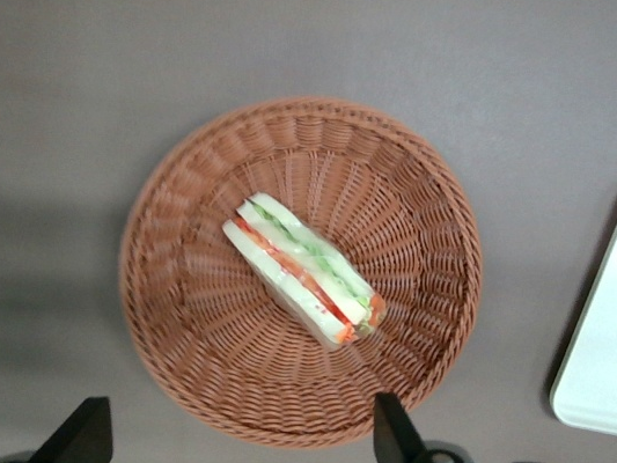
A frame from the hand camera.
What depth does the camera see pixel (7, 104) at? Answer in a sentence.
The camera is 14.4 inches from pixel (7, 104).
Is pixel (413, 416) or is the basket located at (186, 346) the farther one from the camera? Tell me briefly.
Pixel (413, 416), I'd say.
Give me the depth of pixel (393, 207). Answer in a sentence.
I'd say 15.7 inches.
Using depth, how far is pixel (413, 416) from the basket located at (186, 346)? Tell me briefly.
Around 9.5 inches.
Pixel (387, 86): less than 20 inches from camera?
Yes
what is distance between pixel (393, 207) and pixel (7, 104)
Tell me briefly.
Around 13.1 inches.
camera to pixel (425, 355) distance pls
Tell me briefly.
Estimated at 15.7 inches.
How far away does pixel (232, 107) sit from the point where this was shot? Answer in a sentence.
I'd estimate 15.1 inches.
